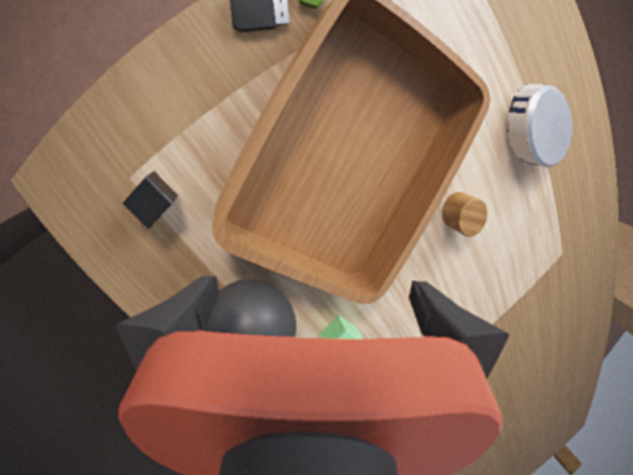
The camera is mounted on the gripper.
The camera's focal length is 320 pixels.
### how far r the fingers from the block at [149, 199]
~128 mm.

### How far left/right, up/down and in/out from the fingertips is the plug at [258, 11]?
Left: 40 mm, then up: 149 mm, then forward: 109 mm.

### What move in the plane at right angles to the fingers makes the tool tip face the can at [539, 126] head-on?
Right: 212 mm, then up: 78 mm.

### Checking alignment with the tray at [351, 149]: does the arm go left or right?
Right.

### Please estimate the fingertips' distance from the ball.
~71 mm.

